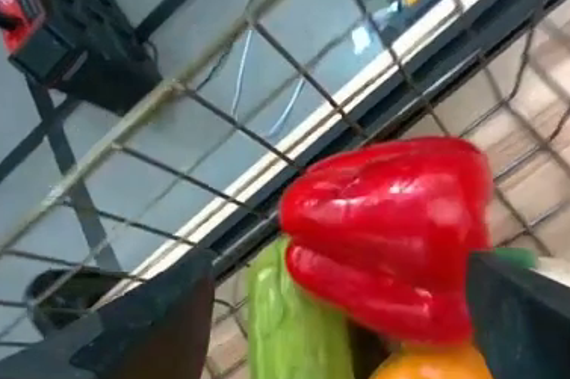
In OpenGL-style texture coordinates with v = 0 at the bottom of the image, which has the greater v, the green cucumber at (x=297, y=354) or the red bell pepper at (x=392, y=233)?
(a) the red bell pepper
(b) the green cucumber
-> a
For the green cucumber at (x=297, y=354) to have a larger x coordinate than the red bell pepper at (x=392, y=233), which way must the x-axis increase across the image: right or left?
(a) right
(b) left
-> b
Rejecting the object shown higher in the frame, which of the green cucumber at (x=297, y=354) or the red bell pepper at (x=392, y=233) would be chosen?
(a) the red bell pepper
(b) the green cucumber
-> b
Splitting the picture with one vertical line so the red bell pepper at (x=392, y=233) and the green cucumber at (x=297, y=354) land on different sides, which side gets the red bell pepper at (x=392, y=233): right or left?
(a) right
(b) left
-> a
